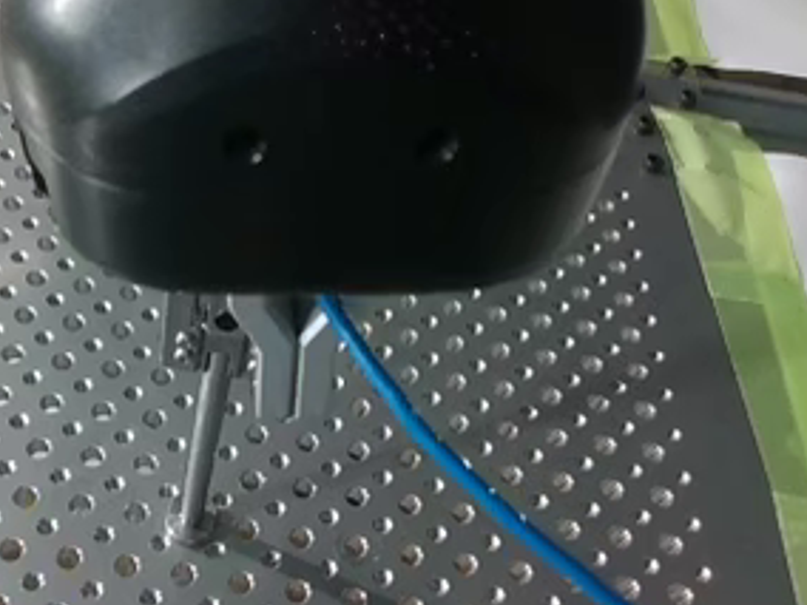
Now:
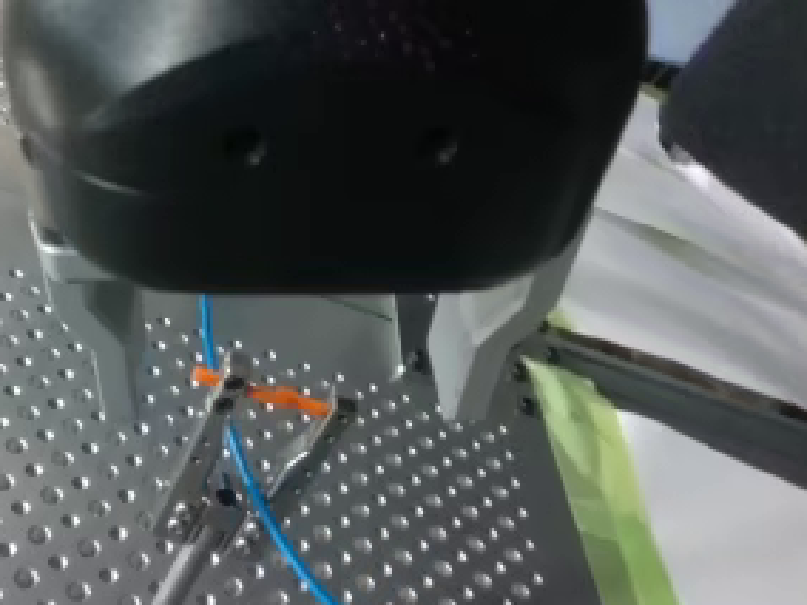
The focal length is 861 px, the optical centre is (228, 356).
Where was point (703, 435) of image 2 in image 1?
out of view
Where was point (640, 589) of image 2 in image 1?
[785, 354]
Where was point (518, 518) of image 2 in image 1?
[638, 292]
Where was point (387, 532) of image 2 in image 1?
[482, 326]
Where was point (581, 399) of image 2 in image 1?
[722, 146]
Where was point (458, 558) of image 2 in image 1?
[565, 344]
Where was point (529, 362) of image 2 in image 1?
[660, 111]
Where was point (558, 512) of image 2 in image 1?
[688, 280]
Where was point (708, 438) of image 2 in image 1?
out of view
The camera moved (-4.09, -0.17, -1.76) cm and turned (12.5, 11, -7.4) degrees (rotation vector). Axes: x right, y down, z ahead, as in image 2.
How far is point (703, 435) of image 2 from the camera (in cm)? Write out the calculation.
In image 1: out of view, so can't triangulate
Estimated depth: about 56.2 cm
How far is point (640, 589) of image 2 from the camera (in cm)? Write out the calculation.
In image 1: (785, 354)
Lens distortion: small
With the camera's turn undone = (785, 354) rotated by (-12.5, -11, 7.4) degrees = (571, 593)
Disparity in x = 571 - 640 = -69 px
Pixels from centre = 571 - 228 = 343 px
Depth = (focal length * move right - pixels from centre * move ahead) / disparity = (861 * (-4.09) - 343 * (-1.76)) / (-69) = (-3521.49 - (-603.68)) / (-69) = -2917.81 / (-69) = 42.3 cm
